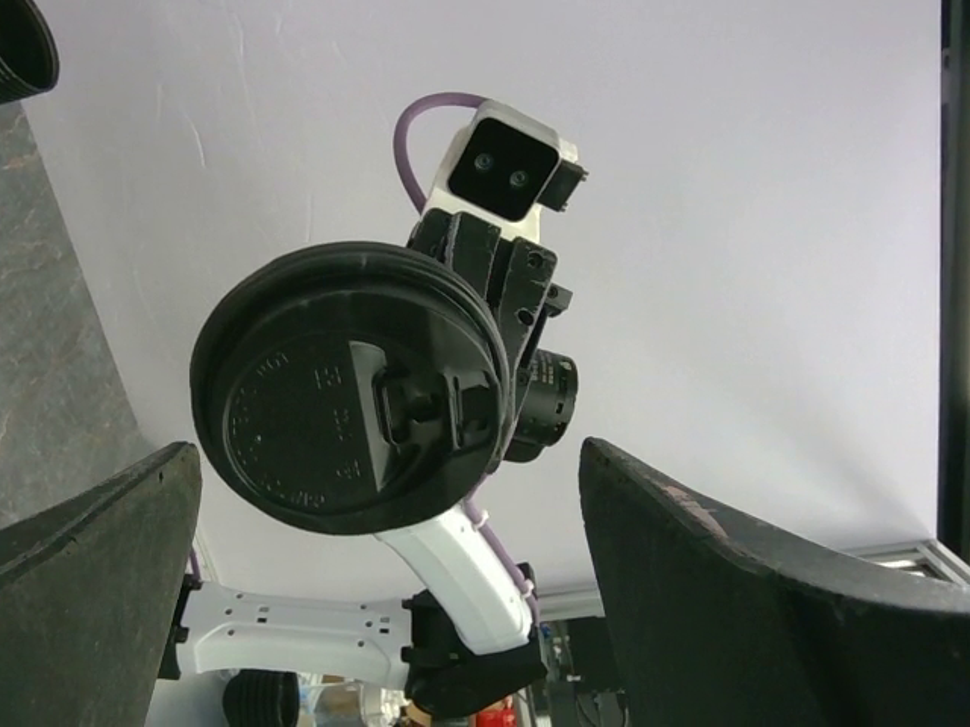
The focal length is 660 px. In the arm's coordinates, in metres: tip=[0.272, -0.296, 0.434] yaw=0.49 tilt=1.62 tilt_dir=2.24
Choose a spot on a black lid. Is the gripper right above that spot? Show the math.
Black lid: at (349, 362)
Where the gripper would land: left of the picture
Error right in the picture ≈ -0.006 m, ignoring height (the point only appears right of the landing spot because of the viewpoint)
Error up in the picture ≈ 0.025 m
Picture right, in the arm's axes = (cos(yaw), sin(yaw)) = (cos(0.49), sin(0.49)) = (0.882, 0.471)
Picture up, in the arm's axes = (-sin(yaw), cos(yaw)) = (-0.471, 0.882)
Move = error right * picture right + error up * picture up = -0.006 * (0.882, 0.471) + 0.025 * (-0.471, 0.882) = (-0.017, 0.019) m
Target = tip + move = (0.272, -0.296) + (-0.017, 0.019) = (0.255, -0.277) m
Distance to move = sqrt((-0.017)^2 + 0.019^2) = 0.025 m
Lined up (within 0.02 m)? 0.025 >= 0.02, so no
